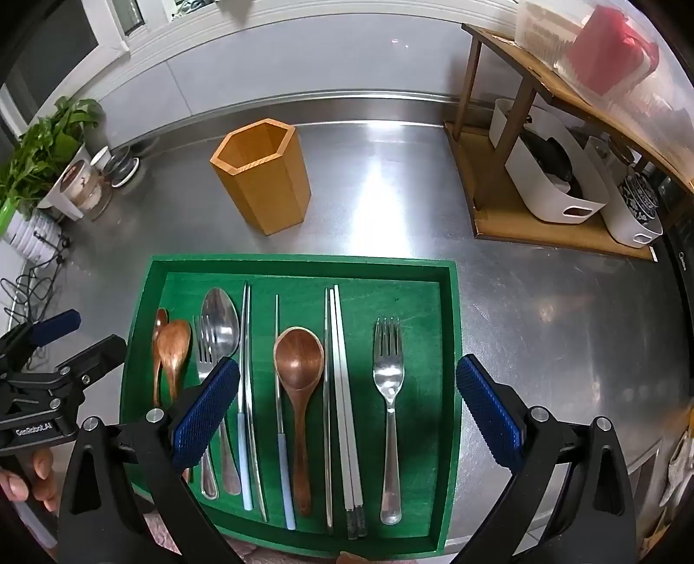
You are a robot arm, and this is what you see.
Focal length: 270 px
how far the wooden shelf rack at (496,206) from point (410,385)
a) 4.4 centimeters b) 13.6 centimeters c) 7.8 centimeters d) 23.7 centimeters
d
how far the green tray at (447,304) from the metal spoon at (221,317)
a) 86.7 centimeters b) 41.9 centimeters c) 9.8 centimeters d) 20.3 centimeters
d
how far point (256,393) from the hexagonal wooden holder at (265,174)
a) 37.1 centimeters b) 10.3 centimeters c) 19.6 centimeters d) 70.2 centimeters
c
